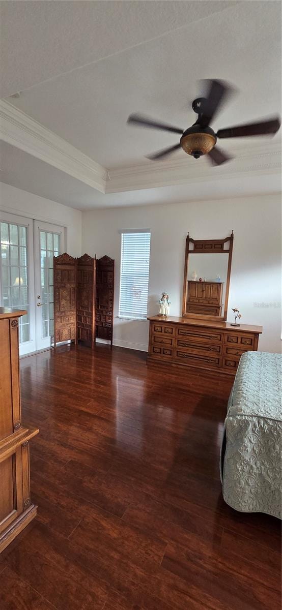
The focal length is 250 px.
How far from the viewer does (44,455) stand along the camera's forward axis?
2.09m

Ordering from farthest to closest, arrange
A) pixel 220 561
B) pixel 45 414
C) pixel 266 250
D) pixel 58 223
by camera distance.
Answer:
pixel 58 223
pixel 266 250
pixel 45 414
pixel 220 561

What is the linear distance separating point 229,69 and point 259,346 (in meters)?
3.56

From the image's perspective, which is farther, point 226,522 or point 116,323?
point 116,323

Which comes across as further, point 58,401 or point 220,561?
point 58,401

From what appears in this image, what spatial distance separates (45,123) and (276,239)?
11.4ft

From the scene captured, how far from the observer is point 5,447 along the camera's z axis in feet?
4.40

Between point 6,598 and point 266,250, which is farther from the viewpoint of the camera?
point 266,250

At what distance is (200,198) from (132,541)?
4288 mm

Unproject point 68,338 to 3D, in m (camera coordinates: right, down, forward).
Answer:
(-1.47, 0.69, 5.14)

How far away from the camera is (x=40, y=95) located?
226cm

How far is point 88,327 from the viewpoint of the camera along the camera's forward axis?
203 inches

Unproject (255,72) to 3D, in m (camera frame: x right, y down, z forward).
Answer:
(0.89, -1.80, 1.95)

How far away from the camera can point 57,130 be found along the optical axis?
2816 millimetres

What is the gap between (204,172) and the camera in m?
3.31

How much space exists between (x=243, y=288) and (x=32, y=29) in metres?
3.81

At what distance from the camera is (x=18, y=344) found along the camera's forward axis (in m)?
1.39

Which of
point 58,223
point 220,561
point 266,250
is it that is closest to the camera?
point 220,561

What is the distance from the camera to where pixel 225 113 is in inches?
95.3

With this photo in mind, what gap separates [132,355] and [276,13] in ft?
14.2

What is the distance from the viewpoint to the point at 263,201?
3.92m

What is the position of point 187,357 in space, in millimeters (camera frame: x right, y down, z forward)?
(764, 864, 4137)

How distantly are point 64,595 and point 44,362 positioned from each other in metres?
3.27
